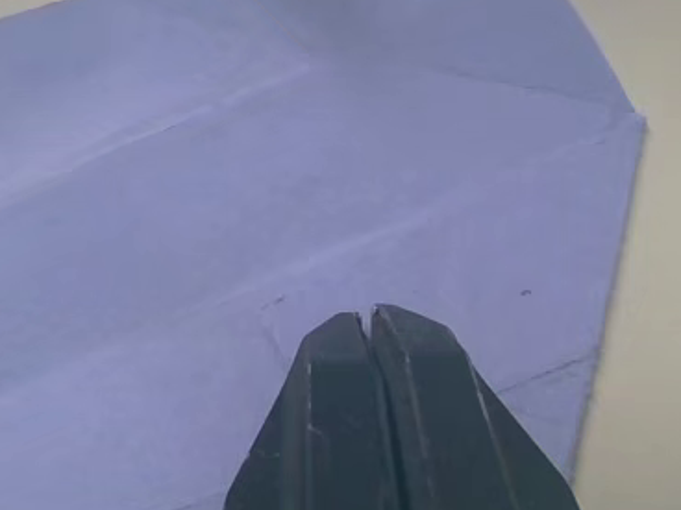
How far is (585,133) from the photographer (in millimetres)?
125

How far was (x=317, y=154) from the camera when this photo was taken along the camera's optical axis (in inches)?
5.00

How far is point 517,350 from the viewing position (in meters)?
0.10

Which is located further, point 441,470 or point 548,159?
point 548,159

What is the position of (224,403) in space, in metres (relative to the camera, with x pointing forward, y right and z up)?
(0.099, -0.016, -0.021)

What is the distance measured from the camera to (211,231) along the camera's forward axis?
11.9cm

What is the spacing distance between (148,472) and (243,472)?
33 millimetres

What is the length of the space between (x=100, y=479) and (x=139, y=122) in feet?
0.23

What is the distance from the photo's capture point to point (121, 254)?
0.12 meters

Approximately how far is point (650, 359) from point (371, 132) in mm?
58

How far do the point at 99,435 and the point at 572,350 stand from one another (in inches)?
2.61

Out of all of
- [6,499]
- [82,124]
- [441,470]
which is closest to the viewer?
[441,470]

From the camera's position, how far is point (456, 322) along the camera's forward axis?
102 millimetres

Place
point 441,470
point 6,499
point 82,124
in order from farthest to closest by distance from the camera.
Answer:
1. point 82,124
2. point 6,499
3. point 441,470

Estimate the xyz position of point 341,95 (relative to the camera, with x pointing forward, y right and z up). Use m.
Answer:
(0.134, 0.000, 0.029)

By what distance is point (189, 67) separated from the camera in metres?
0.15

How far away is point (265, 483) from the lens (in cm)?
6.5

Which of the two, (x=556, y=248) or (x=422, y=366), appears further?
(x=556, y=248)

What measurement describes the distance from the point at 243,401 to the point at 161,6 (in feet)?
0.34

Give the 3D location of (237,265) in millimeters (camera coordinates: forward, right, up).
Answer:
(115, -16, -2)

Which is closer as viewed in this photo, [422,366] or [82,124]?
[422,366]

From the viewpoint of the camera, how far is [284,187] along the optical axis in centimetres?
12.3
